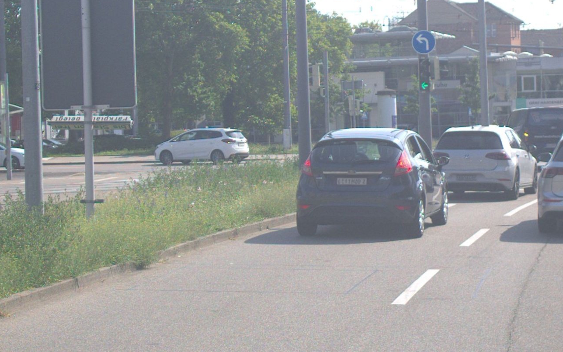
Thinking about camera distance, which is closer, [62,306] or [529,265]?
[62,306]

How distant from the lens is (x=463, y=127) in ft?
97.1

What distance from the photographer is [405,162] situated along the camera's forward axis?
752 inches

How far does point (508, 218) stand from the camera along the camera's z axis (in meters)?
23.5

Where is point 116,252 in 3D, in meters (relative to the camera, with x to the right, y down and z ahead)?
(-1.61, 0.75, 14.69)

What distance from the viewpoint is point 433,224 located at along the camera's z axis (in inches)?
774

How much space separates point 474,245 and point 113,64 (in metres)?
5.04

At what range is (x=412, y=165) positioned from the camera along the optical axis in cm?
1928

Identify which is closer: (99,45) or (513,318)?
(513,318)

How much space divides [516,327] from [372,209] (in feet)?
25.9

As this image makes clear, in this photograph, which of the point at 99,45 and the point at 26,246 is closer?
the point at 26,246

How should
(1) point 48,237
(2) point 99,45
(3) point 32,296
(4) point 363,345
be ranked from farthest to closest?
(2) point 99,45
(1) point 48,237
(3) point 32,296
(4) point 363,345

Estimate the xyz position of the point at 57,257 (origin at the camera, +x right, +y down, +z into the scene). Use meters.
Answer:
(-1.99, 0.72, 13.28)

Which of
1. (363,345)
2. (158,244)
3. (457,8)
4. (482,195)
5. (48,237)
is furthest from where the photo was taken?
(457,8)

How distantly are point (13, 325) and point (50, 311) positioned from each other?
837 millimetres

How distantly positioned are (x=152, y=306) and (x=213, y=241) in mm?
5427

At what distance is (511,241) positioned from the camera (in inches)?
761

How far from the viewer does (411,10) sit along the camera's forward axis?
3781 centimetres

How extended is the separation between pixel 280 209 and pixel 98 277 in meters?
8.49

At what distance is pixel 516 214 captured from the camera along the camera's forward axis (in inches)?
963

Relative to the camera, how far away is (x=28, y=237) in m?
13.4

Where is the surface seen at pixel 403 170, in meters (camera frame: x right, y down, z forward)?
(1.55, -0.07, 19.17)

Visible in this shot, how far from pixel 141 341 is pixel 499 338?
2555mm
